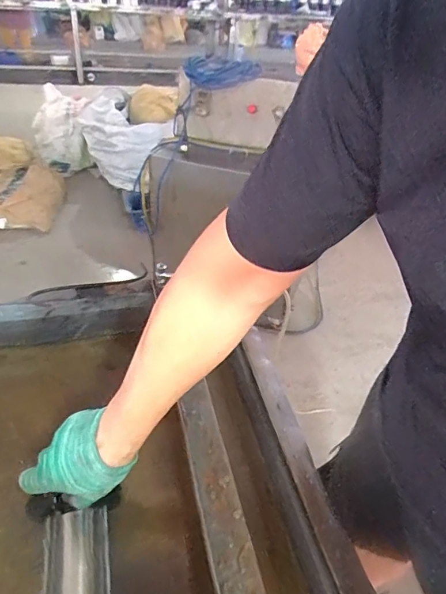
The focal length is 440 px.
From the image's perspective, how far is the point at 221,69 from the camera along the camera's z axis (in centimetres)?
162.6

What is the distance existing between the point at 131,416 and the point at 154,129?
2555 millimetres

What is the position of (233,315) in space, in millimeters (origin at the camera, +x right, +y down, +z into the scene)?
(10, 17, 415)

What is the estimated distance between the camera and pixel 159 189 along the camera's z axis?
1695 millimetres

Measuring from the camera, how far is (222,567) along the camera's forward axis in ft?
1.39

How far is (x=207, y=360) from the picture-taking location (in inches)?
17.47

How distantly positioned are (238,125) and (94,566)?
157.8 cm

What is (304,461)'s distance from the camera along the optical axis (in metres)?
0.54

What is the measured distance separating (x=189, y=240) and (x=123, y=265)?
831 millimetres

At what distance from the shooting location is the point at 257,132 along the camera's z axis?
5.661ft

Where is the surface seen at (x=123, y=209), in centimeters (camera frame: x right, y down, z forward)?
(-58.6, -51.1, 255.0)

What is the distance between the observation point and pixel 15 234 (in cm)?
251.6

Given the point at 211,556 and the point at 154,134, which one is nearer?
the point at 211,556

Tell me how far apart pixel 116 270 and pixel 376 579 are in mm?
1880

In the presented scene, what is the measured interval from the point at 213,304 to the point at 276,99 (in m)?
1.55

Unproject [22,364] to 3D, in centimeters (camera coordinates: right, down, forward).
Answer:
(-35.9, 12.1, 78.0)

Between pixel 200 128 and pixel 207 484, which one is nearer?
pixel 207 484

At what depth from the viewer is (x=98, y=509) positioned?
580 millimetres

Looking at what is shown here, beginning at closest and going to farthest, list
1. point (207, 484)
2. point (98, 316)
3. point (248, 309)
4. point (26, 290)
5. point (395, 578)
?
point (248, 309), point (207, 484), point (98, 316), point (395, 578), point (26, 290)

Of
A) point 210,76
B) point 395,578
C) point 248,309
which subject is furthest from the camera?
point 210,76

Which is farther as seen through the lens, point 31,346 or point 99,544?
point 31,346

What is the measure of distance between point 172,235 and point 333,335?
86.8 cm

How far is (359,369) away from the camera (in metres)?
1.86
